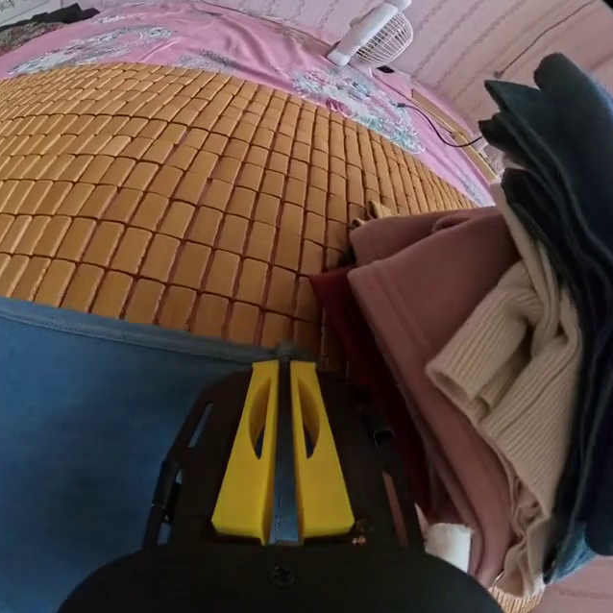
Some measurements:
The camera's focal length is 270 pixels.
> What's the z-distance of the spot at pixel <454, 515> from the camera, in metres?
0.088 m
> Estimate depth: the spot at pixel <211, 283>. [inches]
7.2 in
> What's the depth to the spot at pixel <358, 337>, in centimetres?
16.0 cm
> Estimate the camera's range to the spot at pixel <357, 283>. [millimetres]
134 mm
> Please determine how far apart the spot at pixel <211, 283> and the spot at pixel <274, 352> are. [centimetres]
6.5 cm
